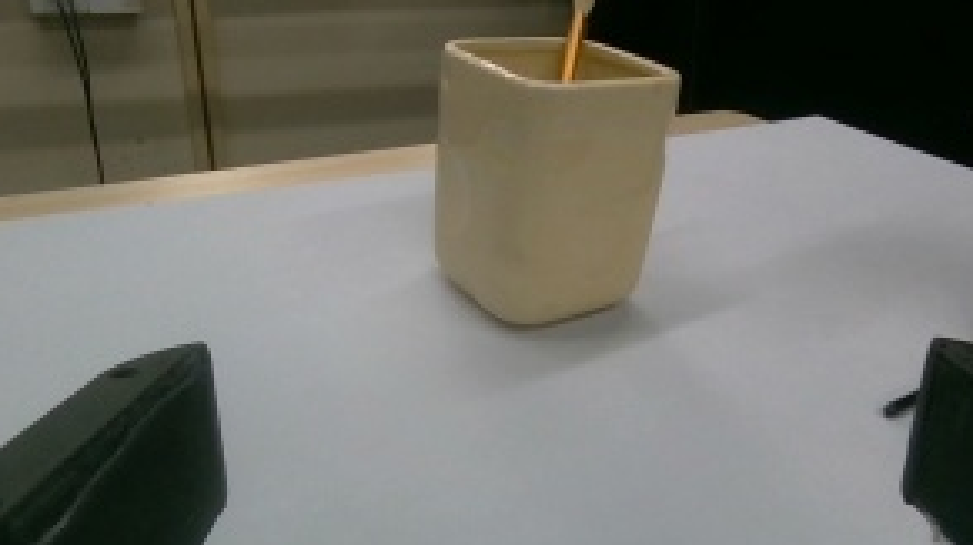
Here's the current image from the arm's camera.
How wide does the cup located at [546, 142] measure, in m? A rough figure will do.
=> 0.10 meters
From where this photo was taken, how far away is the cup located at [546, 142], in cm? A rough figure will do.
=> 27 centimeters
